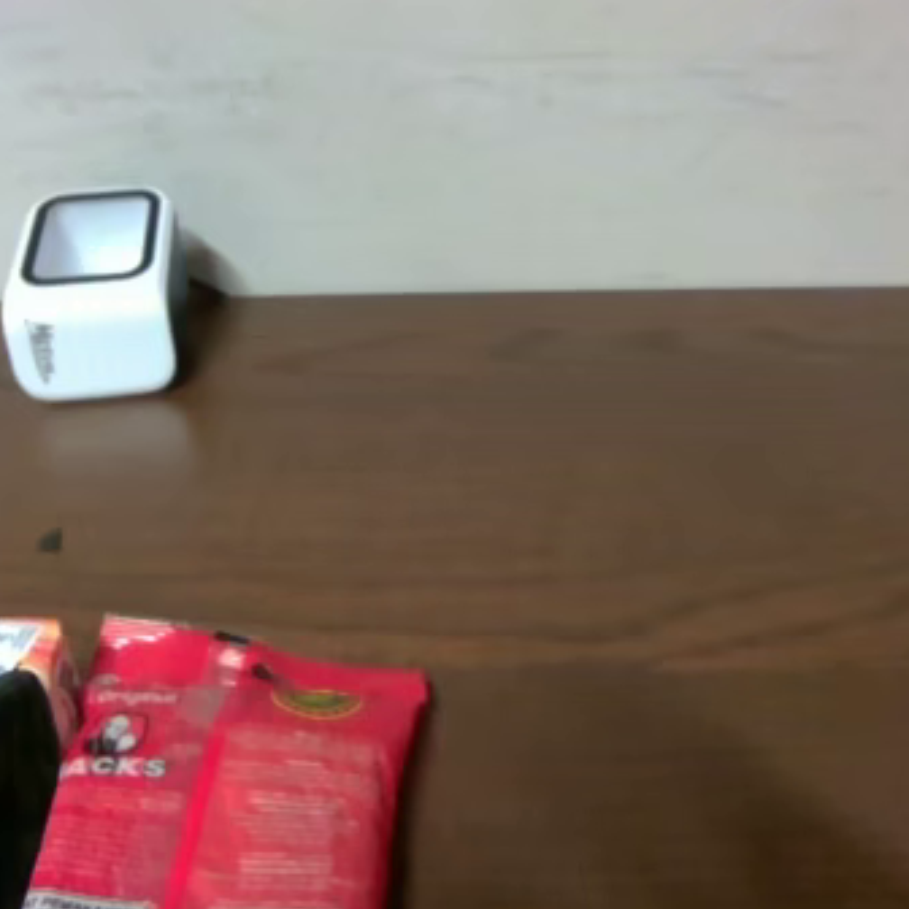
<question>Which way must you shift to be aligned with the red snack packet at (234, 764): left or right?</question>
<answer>I'm going with left.</answer>
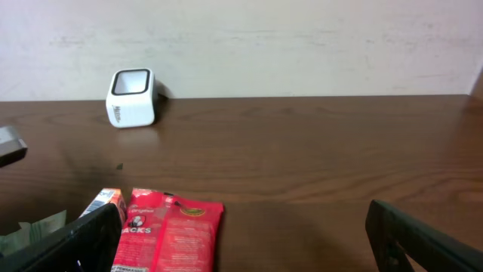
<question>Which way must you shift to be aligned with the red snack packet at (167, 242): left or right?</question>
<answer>I'm going with left.</answer>
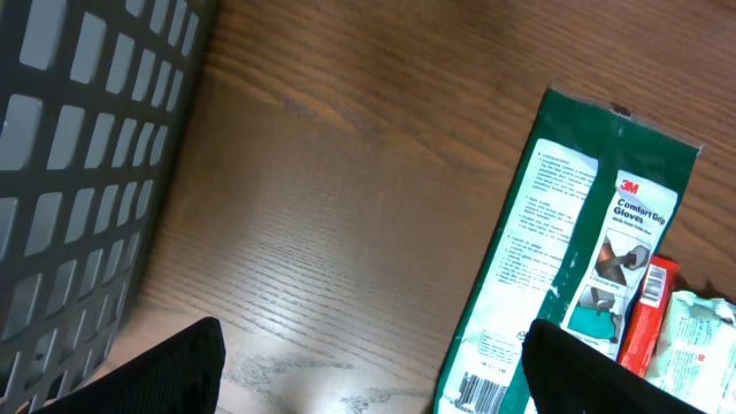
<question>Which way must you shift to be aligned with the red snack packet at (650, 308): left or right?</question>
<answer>I'm going with right.</answer>
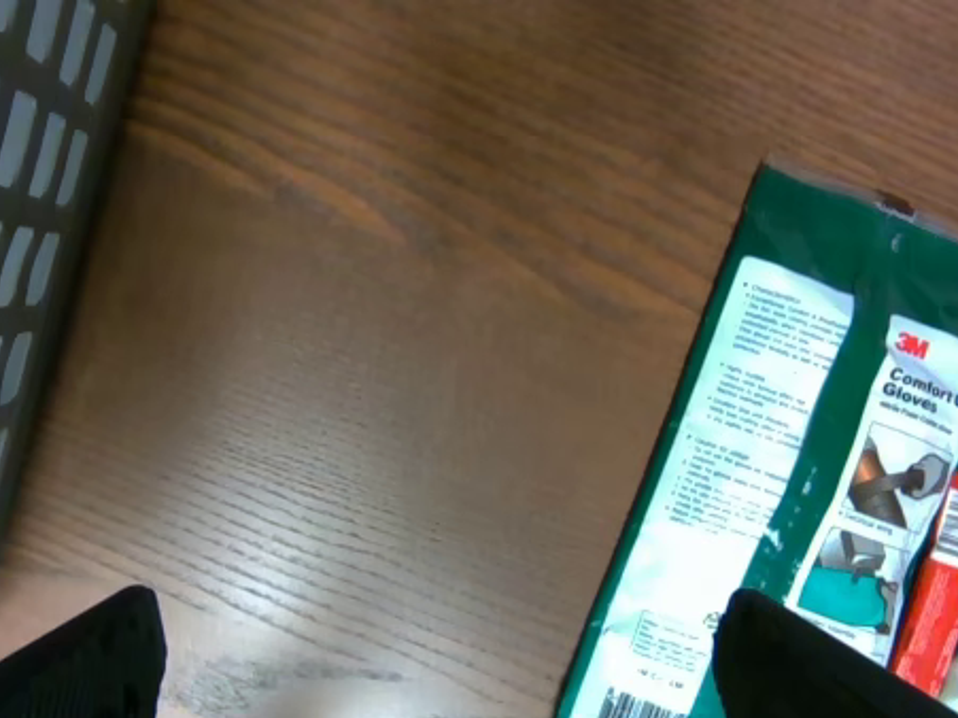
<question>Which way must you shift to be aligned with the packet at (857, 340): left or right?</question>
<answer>I'm going with right.</answer>
